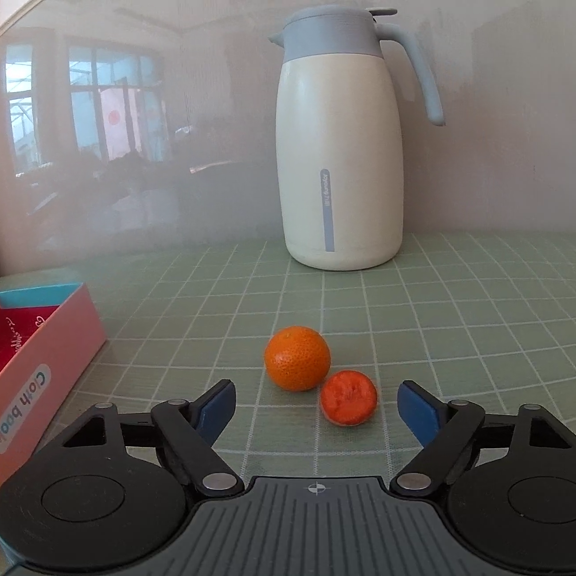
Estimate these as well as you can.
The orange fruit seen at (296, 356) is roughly 4 cm across.
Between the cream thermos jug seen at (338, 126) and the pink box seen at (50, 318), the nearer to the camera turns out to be the pink box.
